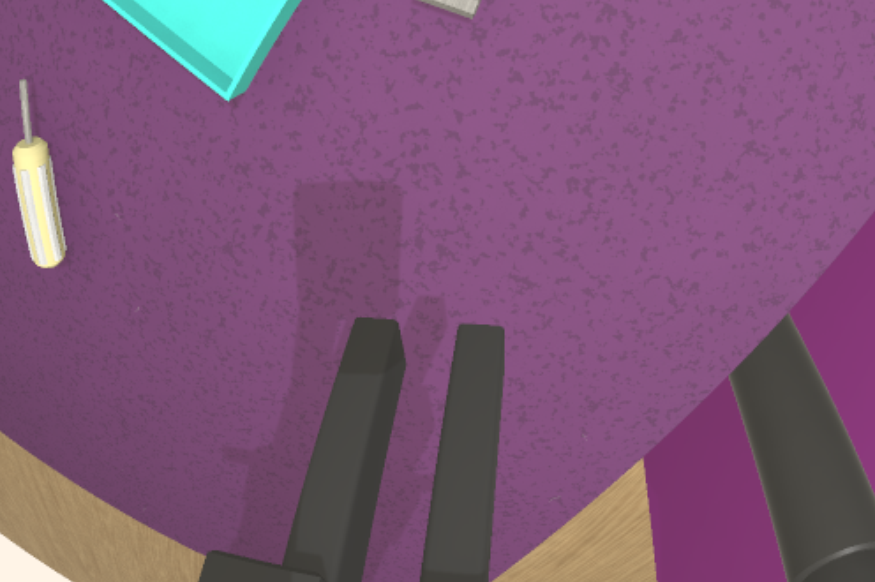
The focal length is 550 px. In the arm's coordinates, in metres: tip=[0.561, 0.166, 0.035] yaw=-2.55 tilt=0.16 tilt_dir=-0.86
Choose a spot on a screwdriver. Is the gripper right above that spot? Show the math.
Screwdriver: at (37, 194)
Where the gripper would land: (478, 186)
Gap right in the picture ≈ -0.217 m
Gap up in the picture ≈ 0.001 m
Picture right, in the arm's axes = (cos(yaw), sin(yaw)) = (cos(-2.55), sin(-2.55)) = (-0.830, -0.558)
Picture up, in the arm's axes = (-sin(yaw), cos(yaw)) = (0.558, -0.830)
Move = gap right × picture right + gap up × picture up = -0.217 × (-0.830, -0.558) + 0.001 × (0.558, -0.830) = (0.181, 0.120) m
Goal = tip + move = (0.561, 0.166) + (0.181, 0.120) = (0.742, 0.286) m
Length of the move = √(0.181² + 0.120²) = 0.217 m
Lined up (within 0.02 m)? 0.217 ≥ 0.02, so no
